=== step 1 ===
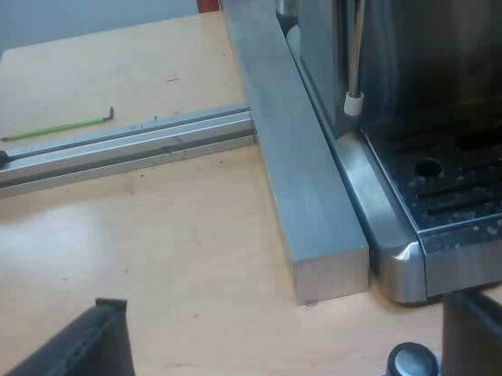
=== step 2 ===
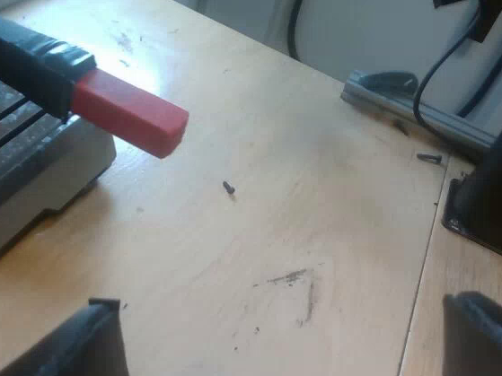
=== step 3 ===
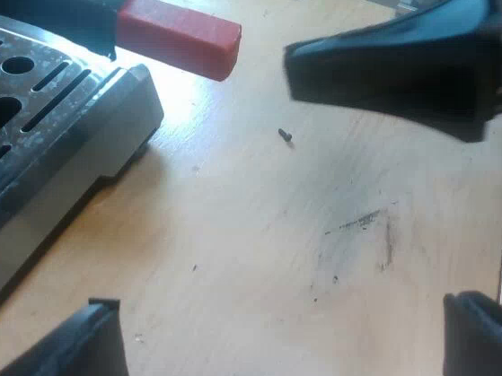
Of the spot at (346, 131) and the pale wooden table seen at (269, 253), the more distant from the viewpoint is the spot at (346, 131).
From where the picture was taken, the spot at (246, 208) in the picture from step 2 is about 43.3 centimetres away.
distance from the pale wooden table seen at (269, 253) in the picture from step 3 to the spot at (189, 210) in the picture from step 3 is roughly 6.0 centimetres
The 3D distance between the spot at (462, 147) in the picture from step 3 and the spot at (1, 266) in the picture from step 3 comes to 33.8 centimetres.
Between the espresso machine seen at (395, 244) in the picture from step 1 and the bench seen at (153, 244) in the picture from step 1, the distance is 19.6 centimetres.
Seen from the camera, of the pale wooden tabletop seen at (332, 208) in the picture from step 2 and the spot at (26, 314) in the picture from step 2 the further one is the pale wooden tabletop seen at (332, 208) in the picture from step 2.
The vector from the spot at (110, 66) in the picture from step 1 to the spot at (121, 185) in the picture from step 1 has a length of 20.6 centimetres.
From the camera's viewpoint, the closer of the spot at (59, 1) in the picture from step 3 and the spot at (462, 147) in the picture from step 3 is the spot at (59, 1) in the picture from step 3.
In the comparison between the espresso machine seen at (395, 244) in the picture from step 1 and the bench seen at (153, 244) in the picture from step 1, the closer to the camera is the espresso machine.
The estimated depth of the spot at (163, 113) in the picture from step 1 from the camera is 56.3 centimetres.
